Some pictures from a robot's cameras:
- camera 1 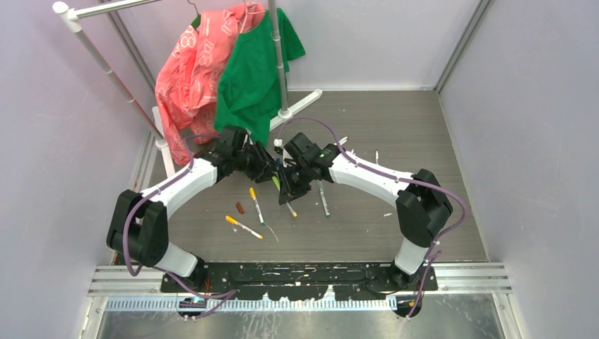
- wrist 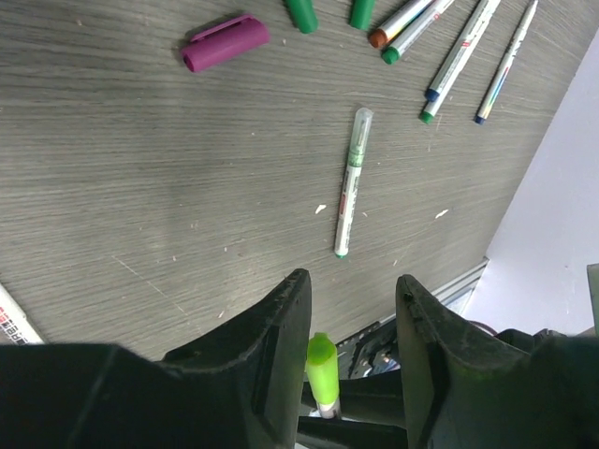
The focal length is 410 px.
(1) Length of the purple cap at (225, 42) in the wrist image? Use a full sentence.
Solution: The longest side of the purple cap at (225, 42) in the wrist image is approximately 1.6 inches.
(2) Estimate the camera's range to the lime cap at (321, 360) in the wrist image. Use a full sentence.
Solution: The z-distance from the camera to the lime cap at (321, 360) in the wrist image is 5.5 inches.
